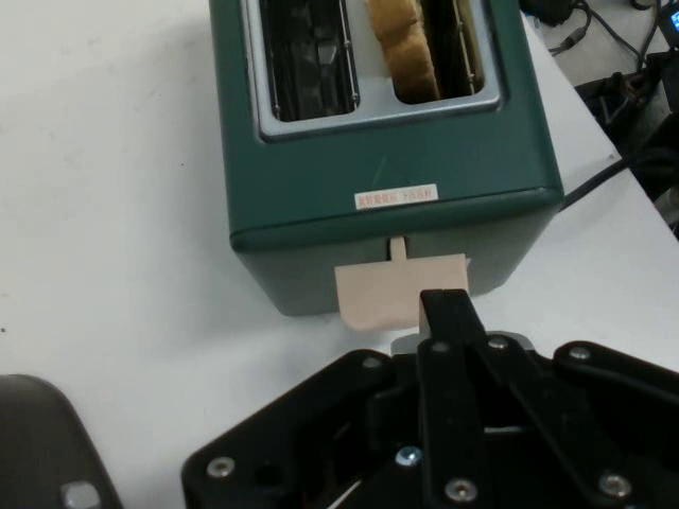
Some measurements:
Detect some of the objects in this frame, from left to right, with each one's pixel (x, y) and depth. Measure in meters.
1. green toaster: [326, 165], 0.239 m
2. bread slice: [399, 25], 0.227 m

